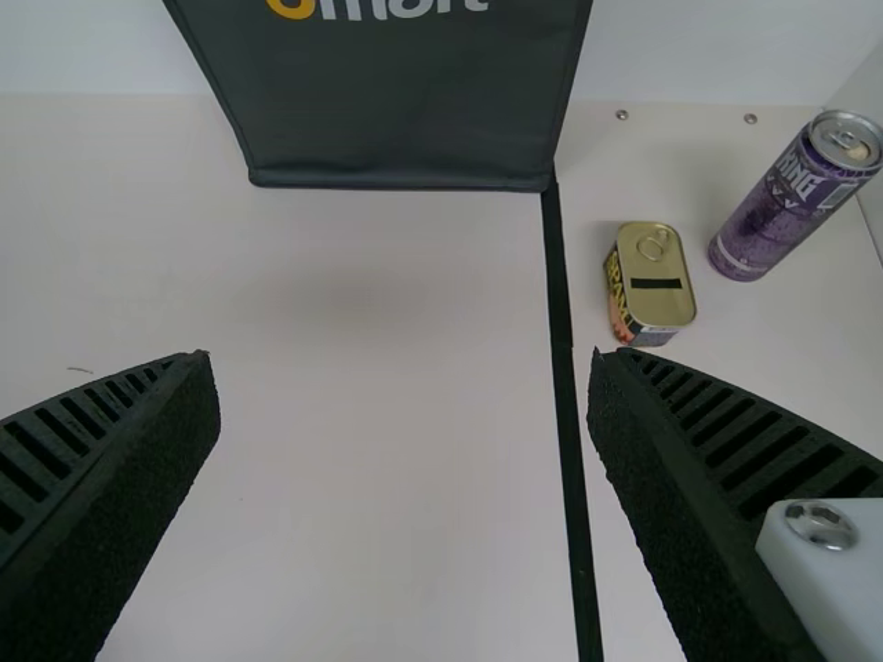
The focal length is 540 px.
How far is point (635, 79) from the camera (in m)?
0.570
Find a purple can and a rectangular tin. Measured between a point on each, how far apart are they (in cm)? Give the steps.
Purple can: pixel (788, 207), depth ~ 40.8 cm
Rectangular tin: pixel (651, 284), depth ~ 44.5 cm
Gap across the image ~ 10.6 cm
Depth gap = 44.5 - 40.8 = 3.7 cm
Total distance = sqrt(gap across the image**2 + depth gap**2) = sqrt(10.6**2 + 3.7**2) = 11.2 cm
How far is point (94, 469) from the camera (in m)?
0.076
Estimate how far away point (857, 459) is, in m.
0.073
